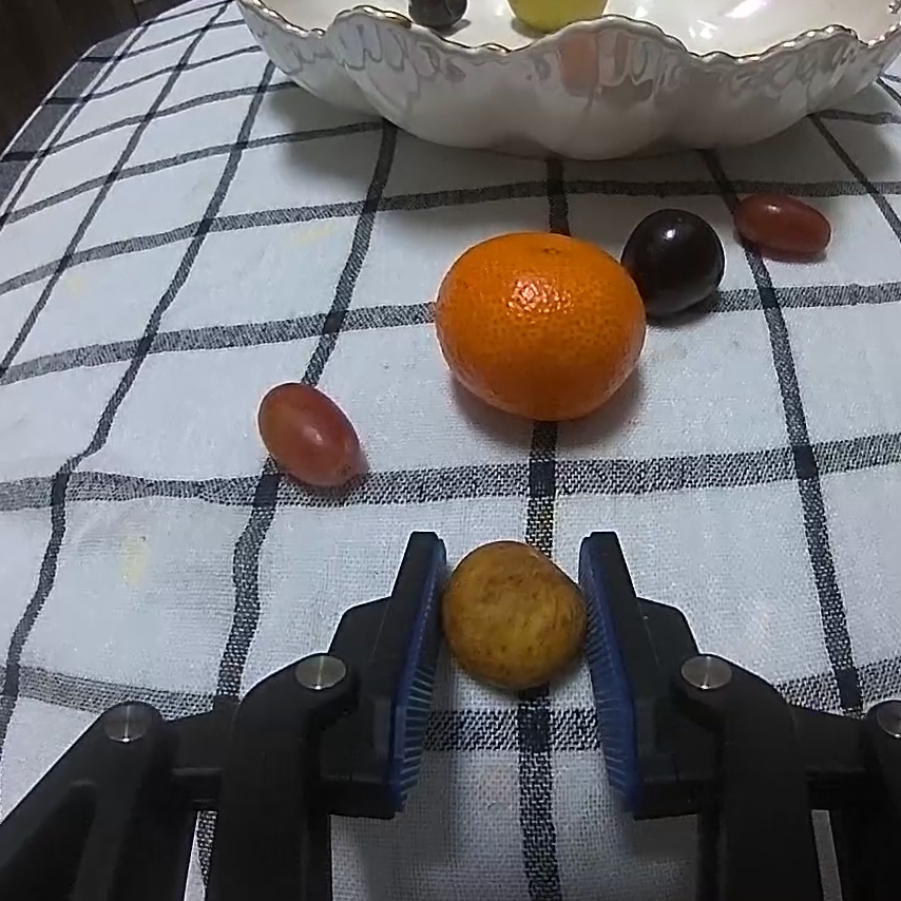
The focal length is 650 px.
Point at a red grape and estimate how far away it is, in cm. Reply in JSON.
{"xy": [307, 432], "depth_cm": 13.4}
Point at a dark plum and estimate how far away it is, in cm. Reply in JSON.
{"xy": [673, 262], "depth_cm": 15.7}
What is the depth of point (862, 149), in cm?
21.8
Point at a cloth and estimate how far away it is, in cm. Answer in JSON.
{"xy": [96, 566], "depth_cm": 12.7}
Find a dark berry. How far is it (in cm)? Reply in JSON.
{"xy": [438, 4], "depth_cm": 25.9}
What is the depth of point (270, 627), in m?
0.12
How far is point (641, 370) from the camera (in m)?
0.16
